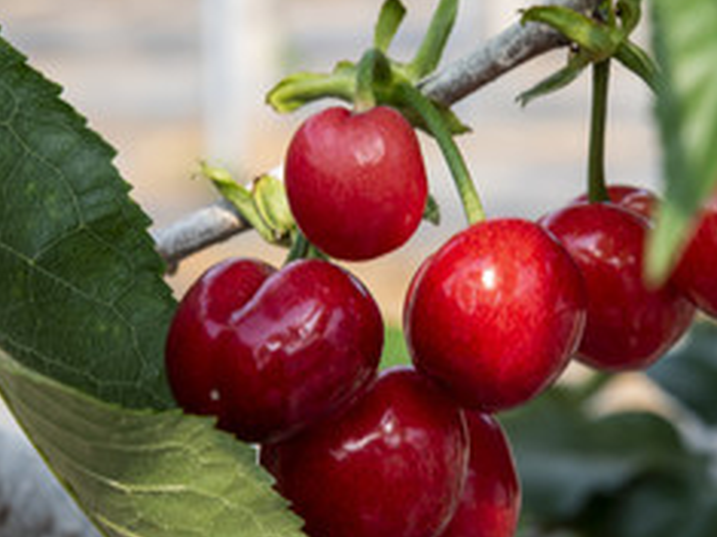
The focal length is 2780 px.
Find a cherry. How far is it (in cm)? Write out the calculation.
Position in the image: (273, 346)
Endpoints: (169, 364), (382, 324)
Span in pixels = √((382 − 169)² + (364 − 324)²) = 217 px
Physical span ≈ 2.5 cm
Distance = focal length × physical span ÷ span in pixels = 2780 × 2.5 ÷ 217 = 32.0 cm
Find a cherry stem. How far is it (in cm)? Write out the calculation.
Position in the image: (599, 129)
Endpoints: (596, 202), (599, 59)
Span in pixels = √((599 − 596)² + (202 − 59)²) = 143 px
Physical span ≈ 1.7 cm
Distance = focal length × physical span ÷ span in pixels = 2780 × 1.7 ÷ 143 = 33.0 cm
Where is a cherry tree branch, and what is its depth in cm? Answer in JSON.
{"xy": [434, 90], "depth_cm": 33.1}
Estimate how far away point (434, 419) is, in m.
0.331
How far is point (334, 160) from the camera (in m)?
0.322
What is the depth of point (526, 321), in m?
0.319
